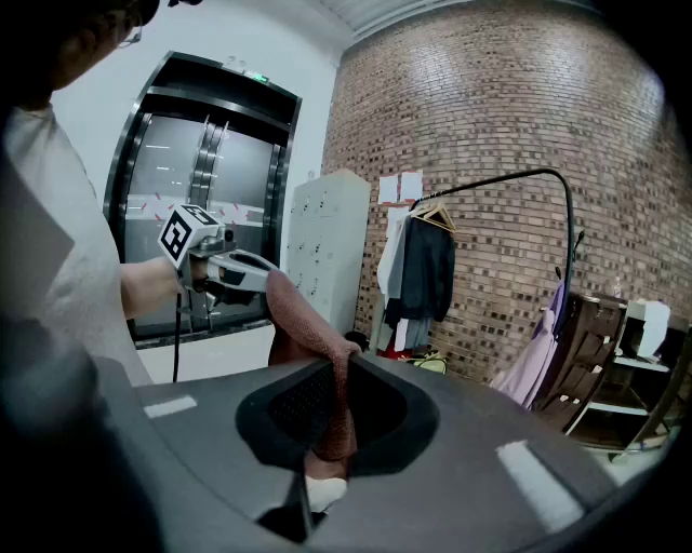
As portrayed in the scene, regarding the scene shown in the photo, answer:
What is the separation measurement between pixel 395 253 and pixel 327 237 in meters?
0.781

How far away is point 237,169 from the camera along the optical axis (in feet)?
5.183

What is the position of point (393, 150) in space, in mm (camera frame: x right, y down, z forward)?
(507, -1312, 1467)

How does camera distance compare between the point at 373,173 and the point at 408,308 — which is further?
the point at 373,173

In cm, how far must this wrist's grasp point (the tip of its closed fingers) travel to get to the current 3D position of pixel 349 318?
180.0

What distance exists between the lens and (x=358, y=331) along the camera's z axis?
191.7cm

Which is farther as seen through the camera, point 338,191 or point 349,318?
point 349,318

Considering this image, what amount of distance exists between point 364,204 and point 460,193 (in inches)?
37.03

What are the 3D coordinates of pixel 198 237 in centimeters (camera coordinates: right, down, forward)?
(-19.1, -4.7, 16.6)

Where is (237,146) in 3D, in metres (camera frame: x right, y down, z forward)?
(-1.340, -1.571, 1.487)

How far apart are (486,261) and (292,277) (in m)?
2.015

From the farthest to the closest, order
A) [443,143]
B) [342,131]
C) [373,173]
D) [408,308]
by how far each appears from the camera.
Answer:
[342,131]
[373,173]
[443,143]
[408,308]

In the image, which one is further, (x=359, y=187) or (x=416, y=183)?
(x=359, y=187)

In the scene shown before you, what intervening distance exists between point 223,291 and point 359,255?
5.289ft

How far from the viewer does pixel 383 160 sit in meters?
1.559

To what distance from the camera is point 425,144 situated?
1.233 m

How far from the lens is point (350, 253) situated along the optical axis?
165.1 centimetres

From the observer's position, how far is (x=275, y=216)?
6.598 feet

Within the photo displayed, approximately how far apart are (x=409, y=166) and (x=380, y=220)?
0.625 metres

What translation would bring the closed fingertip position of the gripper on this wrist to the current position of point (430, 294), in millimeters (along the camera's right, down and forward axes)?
(578, 90, 908)

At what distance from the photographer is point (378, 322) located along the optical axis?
1399 millimetres

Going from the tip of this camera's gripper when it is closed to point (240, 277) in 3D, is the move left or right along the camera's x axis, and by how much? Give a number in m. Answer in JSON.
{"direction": "left", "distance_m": 0.129}

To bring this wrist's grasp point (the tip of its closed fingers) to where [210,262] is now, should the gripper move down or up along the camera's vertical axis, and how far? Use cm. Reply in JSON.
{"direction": "up", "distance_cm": 6.6}

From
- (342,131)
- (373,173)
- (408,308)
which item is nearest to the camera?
(408,308)

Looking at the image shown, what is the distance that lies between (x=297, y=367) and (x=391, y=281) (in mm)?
961

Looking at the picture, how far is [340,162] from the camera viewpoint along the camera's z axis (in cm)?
199.6

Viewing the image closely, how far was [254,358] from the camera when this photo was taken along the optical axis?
1.536 m
